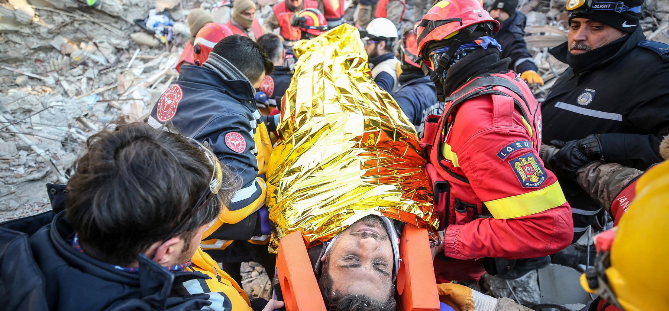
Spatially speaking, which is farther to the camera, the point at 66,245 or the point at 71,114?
the point at 71,114

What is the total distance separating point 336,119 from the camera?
2549mm

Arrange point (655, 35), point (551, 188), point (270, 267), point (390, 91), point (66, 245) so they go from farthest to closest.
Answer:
point (655, 35) → point (390, 91) → point (270, 267) → point (551, 188) → point (66, 245)

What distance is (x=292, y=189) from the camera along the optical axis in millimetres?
2266

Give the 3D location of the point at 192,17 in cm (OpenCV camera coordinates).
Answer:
(-252, -245, 575)

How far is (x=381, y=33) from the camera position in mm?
4195

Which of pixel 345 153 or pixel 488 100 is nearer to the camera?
pixel 488 100

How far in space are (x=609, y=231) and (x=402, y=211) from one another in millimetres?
1273

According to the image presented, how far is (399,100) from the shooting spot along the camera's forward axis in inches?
134

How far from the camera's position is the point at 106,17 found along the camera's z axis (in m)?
7.98

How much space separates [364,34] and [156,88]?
16.2ft

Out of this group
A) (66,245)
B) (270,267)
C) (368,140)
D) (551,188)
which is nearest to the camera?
(66,245)

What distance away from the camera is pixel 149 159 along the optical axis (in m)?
1.10

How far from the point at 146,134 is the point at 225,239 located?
1.35 m

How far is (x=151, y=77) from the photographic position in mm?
7020

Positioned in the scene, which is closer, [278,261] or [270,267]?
[278,261]

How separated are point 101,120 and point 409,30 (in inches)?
214

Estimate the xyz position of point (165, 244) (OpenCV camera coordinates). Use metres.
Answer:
(-0.60, 0.32, 1.16)

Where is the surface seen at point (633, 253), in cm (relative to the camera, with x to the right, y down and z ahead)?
(74, 24, 80)

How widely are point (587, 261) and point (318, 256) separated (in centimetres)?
279

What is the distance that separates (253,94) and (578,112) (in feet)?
8.48

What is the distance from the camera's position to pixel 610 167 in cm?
204

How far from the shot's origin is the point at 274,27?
25.5ft
